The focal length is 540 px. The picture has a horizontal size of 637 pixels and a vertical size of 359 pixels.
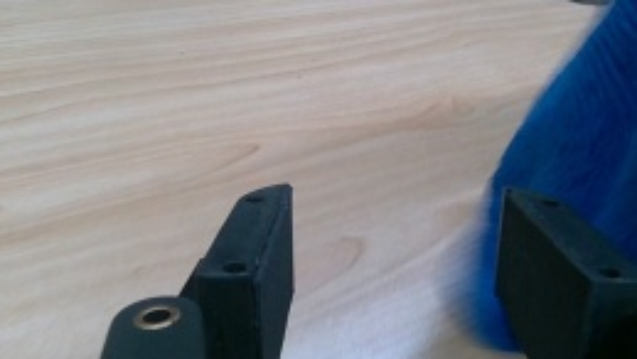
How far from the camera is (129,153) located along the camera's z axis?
8.71 inches

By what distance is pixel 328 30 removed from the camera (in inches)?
12.04

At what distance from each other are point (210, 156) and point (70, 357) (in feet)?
0.31

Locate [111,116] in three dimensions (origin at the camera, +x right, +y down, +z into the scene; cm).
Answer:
(-8.9, -2.7, 23.7)

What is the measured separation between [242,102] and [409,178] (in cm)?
8.7

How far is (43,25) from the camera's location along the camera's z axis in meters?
0.28

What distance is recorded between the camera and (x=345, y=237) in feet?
0.65

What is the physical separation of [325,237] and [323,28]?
0.504ft

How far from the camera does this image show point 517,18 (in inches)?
13.28

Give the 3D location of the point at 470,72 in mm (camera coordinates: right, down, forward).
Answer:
(83, -58, 287)

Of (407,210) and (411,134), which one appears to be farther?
(411,134)

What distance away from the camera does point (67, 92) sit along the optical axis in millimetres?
247

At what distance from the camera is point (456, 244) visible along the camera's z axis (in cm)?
19.9

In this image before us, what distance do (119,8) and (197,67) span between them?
0.241ft

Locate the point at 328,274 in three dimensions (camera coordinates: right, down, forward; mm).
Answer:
(4, 33, 185)

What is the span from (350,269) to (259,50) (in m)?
0.14

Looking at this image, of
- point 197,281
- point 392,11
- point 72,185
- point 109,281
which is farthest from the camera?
point 392,11

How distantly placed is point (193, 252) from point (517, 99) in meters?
0.18

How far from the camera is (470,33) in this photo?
318mm

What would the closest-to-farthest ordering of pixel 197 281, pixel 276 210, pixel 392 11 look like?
pixel 197 281, pixel 276 210, pixel 392 11

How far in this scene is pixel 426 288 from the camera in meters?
0.18

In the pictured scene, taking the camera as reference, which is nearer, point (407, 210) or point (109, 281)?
point (109, 281)

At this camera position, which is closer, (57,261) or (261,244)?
(261,244)
